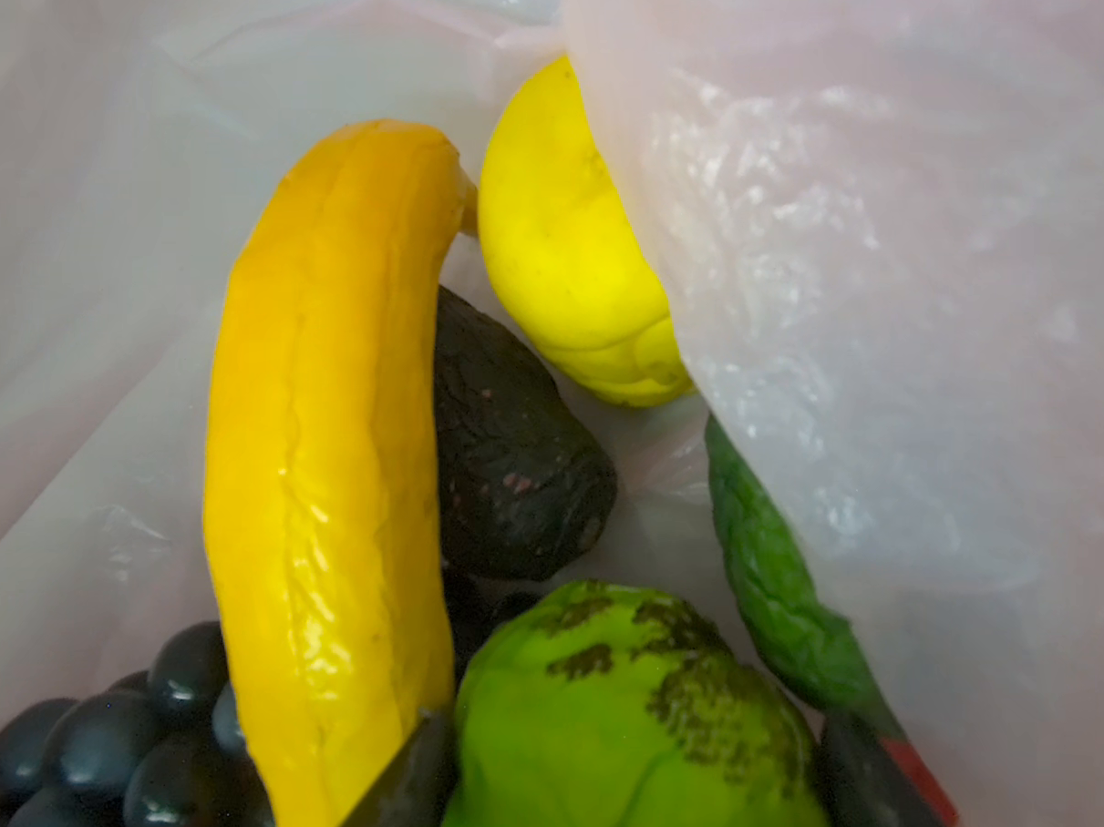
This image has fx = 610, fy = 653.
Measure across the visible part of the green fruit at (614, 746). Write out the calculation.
Physical size ≈ 4.8 cm
Edge pixels: (459, 746), (812, 746)
Apparent size = 812 − 459 = 353 px
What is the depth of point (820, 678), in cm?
9.4
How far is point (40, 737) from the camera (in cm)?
13.2
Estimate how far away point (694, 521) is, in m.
0.152
